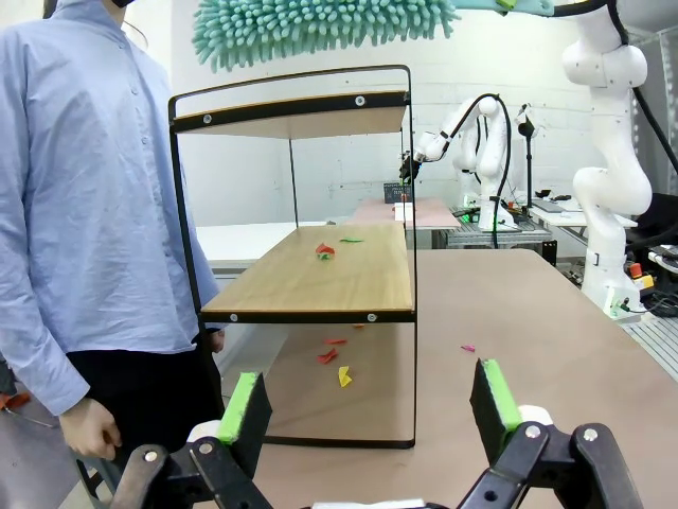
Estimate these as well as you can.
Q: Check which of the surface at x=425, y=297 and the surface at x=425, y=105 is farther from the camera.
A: the surface at x=425, y=105
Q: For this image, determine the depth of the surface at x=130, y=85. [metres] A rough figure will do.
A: approximately 0.4 m
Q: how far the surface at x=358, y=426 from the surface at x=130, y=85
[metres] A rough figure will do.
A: approximately 0.6 m
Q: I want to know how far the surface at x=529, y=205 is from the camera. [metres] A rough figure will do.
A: approximately 2.3 m
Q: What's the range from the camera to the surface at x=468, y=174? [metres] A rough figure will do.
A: approximately 2.7 m
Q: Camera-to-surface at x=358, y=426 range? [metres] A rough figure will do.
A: approximately 0.4 m
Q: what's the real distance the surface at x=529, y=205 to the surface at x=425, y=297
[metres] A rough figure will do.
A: approximately 1.9 m
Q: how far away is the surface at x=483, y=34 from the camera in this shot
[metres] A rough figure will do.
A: approximately 3.0 m
